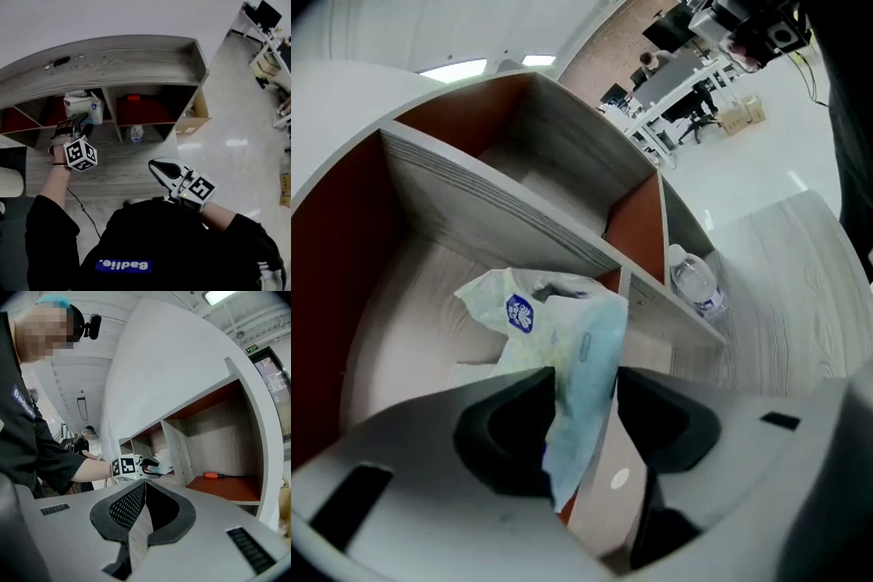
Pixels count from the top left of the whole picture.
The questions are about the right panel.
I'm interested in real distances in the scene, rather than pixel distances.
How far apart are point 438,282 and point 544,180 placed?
24.0 cm

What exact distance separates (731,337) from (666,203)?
12.39 inches

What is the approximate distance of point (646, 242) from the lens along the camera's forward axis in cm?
21.6

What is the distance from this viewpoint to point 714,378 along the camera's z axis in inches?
10.79

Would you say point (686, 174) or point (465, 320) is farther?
point (686, 174)

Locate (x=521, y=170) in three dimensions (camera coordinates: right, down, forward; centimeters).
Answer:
(-10.5, -20.5, 25.0)

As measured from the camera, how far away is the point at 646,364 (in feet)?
1.044

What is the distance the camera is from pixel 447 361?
152mm

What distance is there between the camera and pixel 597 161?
27.6 centimetres

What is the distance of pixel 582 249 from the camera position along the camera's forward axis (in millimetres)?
126

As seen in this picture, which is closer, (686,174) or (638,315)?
(638,315)

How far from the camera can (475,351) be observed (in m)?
0.171

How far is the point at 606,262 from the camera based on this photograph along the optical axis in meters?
0.134

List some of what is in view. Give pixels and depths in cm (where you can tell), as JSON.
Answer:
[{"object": "pack", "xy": [564, 330]}, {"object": "divider", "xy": [649, 298], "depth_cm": 17.3}]

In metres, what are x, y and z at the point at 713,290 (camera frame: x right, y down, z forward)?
(0.232, 0.000, 0.258)

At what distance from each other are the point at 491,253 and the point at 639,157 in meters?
0.292

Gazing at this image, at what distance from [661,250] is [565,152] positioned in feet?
0.855

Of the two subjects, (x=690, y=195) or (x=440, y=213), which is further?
(x=690, y=195)
